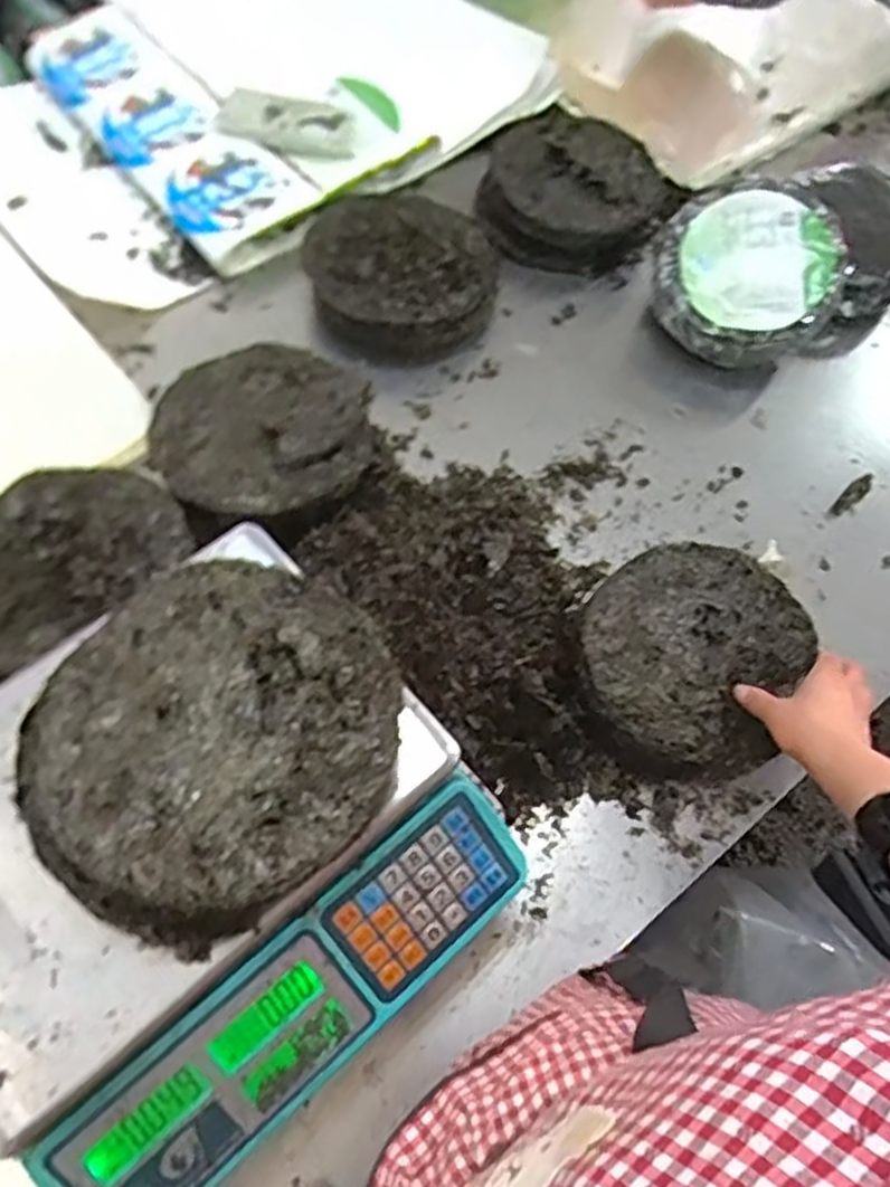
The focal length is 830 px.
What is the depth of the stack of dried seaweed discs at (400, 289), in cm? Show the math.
Opposite edges: (303, 270), (499, 270)
Physical size ~ 21.6 cm
Apparent size = 499 - 303 = 196 px
Distance = focal length * physical size / apparent size = 830 * 21.6 / 196 = 91.5 cm
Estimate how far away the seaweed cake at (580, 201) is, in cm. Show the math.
Opposite edges: (507, 131), (632, 257)
Physical size ~ 21.7 cm
Apparent size = sqrt((632 - 507)**2 + (257 - 131)**2) = 177 px
Distance = focal length * physical size / apparent size = 830 * 21.7 / 177 = 101.8 cm
